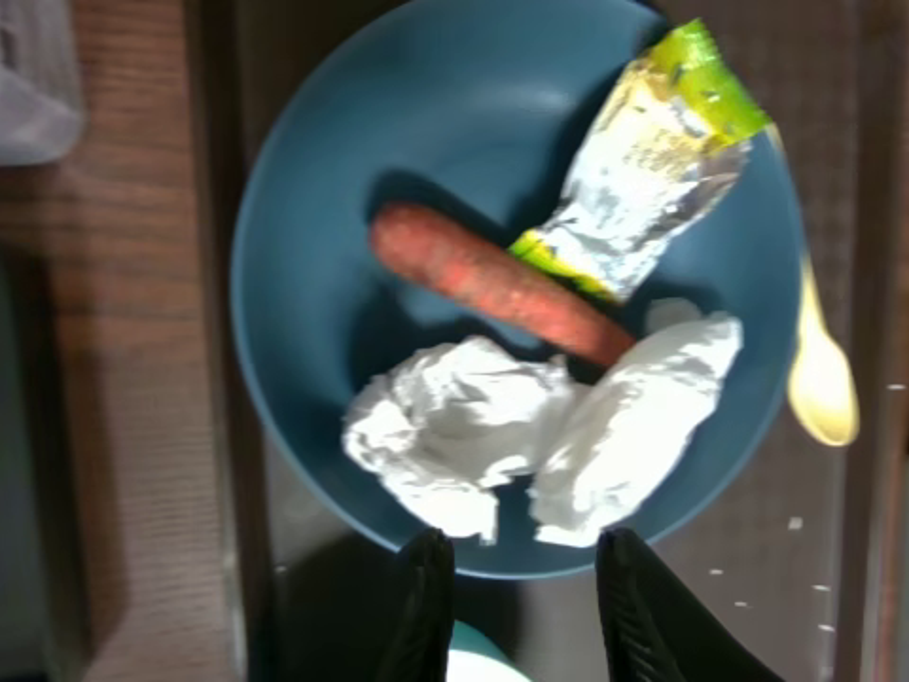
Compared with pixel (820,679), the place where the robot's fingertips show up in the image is higher.
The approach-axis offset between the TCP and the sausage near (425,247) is 0.136 m.
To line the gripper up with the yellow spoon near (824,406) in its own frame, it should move 0.147 m to the right and 0.085 m down.
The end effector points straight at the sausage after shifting 0.032 m to the left and 0.008 m up.
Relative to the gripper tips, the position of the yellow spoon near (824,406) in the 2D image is higher.
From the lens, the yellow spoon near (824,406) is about 0.295 m away.
